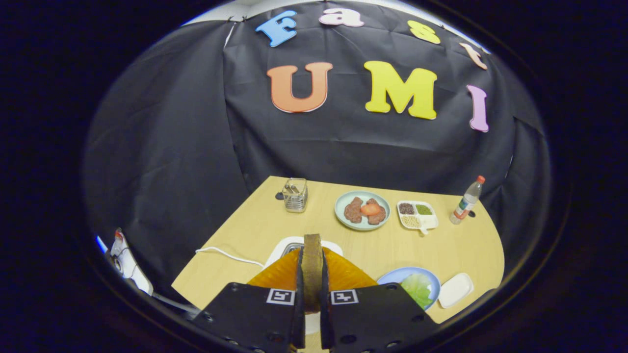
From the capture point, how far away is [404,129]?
0.635 m

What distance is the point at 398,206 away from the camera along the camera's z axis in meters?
0.548

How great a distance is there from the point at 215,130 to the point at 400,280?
3.374 feet

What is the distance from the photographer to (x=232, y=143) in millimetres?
814

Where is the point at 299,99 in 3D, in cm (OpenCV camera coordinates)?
(-9.1, -44.3, 66.2)

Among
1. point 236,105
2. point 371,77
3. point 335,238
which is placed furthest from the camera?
point 236,105

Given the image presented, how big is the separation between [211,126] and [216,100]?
0.568ft

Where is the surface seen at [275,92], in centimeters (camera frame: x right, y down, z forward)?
(-21.3, -50.3, 65.5)

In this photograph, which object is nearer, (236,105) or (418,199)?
(418,199)

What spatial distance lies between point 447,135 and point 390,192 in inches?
18.74

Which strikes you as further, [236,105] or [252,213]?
[236,105]

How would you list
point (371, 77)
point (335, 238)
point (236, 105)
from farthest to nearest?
point (236, 105) → point (371, 77) → point (335, 238)

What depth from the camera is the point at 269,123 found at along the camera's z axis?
74.2cm

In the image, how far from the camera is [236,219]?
1.645ft

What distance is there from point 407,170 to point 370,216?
0.411 meters

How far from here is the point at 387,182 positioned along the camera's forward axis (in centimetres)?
78.7

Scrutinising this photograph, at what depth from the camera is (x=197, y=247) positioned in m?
0.618

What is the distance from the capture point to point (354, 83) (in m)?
0.577

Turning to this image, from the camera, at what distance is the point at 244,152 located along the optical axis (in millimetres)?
851

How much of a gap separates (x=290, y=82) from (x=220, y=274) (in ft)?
3.003

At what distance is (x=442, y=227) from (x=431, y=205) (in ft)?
0.471

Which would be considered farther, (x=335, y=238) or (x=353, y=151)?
(x=353, y=151)

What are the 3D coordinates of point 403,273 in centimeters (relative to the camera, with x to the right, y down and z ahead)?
(21.4, 27.0, 28.6)
